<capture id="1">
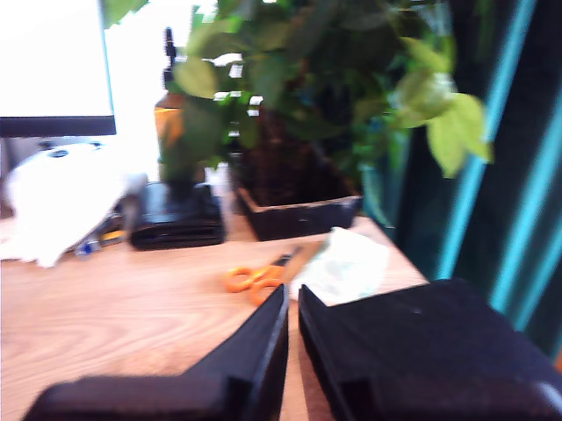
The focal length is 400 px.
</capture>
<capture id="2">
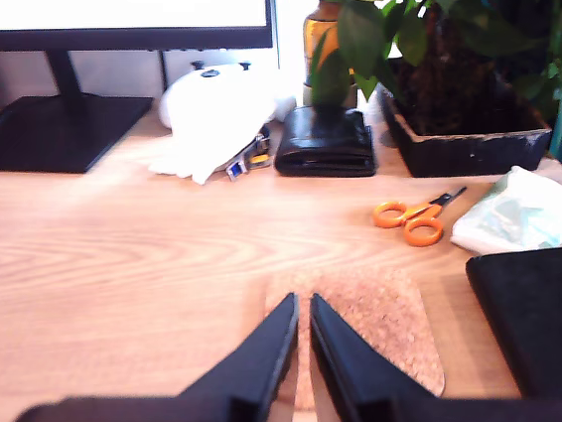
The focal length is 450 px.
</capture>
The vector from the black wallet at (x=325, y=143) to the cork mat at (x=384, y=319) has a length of 20.0 centimeters.
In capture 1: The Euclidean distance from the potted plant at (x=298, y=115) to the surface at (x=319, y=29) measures 8.5 centimeters.
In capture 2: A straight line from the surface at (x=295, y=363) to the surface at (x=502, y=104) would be 43.0 centimeters long.
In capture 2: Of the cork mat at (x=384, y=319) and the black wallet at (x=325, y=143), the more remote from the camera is the black wallet.
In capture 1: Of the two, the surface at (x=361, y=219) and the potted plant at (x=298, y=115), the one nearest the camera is the potted plant at (x=298, y=115).
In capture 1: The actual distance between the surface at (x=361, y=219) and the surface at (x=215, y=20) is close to 26.5 centimeters.
